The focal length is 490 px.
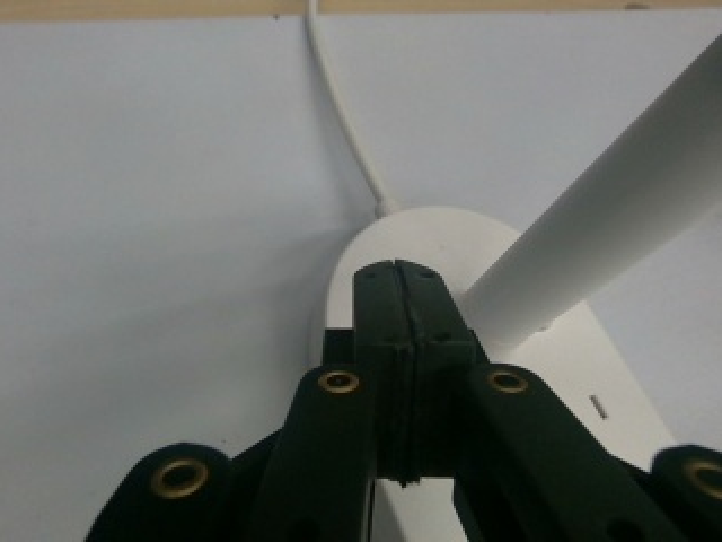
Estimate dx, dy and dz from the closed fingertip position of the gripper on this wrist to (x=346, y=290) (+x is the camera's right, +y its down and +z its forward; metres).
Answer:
(-0.011, -0.001, 0.043)

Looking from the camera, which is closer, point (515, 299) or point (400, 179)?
point (515, 299)

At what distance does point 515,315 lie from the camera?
0.13 m

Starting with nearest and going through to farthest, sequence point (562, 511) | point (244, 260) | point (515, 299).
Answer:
point (562, 511)
point (515, 299)
point (244, 260)

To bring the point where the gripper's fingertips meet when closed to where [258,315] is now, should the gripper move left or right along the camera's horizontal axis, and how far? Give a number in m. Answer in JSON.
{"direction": "left", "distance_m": 0.044}

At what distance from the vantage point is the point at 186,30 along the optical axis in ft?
0.78

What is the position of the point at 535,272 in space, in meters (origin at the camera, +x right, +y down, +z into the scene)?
(0.041, 0.000, 0.117)

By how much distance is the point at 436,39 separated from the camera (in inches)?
11.22

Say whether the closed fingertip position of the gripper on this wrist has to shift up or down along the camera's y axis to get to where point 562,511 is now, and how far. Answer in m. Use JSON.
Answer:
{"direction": "down", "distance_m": 0.017}

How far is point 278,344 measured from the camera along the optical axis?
174 mm

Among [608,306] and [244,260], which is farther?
[608,306]

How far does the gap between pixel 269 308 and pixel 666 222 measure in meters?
0.13

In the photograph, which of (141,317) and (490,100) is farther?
(490,100)

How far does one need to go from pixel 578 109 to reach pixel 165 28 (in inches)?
9.04

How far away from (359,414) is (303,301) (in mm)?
122

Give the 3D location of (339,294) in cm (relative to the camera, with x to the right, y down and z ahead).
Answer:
(-0.7, 0.7, 15.5)

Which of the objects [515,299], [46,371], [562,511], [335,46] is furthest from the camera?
[335,46]

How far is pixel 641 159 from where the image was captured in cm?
8.8

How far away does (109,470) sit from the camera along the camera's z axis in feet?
0.47

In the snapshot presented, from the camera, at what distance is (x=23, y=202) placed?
0.571ft

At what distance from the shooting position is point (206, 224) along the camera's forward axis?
189 millimetres

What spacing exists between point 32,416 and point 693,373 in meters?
0.26

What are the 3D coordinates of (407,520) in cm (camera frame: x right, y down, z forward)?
(1.2, 6.4, 12.6)

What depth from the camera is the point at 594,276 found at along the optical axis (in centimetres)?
11.0

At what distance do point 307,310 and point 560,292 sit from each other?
9.4 centimetres

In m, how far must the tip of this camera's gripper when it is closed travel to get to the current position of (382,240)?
0.06
